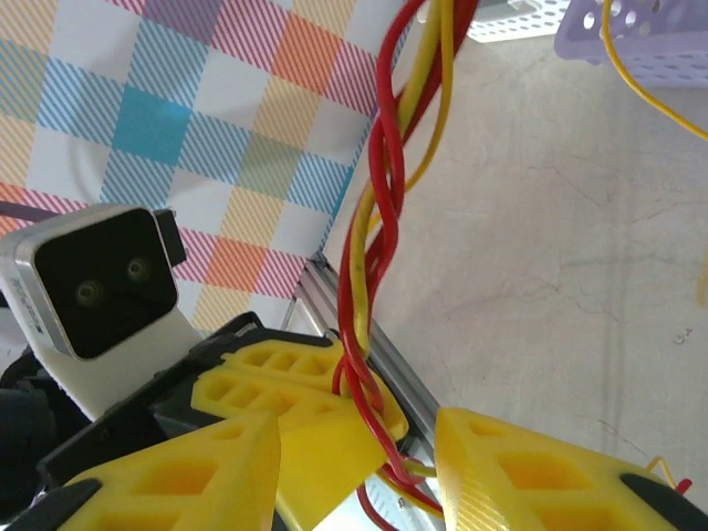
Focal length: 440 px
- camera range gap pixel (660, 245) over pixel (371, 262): 17.0 centimeters.
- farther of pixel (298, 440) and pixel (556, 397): Pixel (556, 397).
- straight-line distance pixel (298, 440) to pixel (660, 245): 27.0 centimeters.
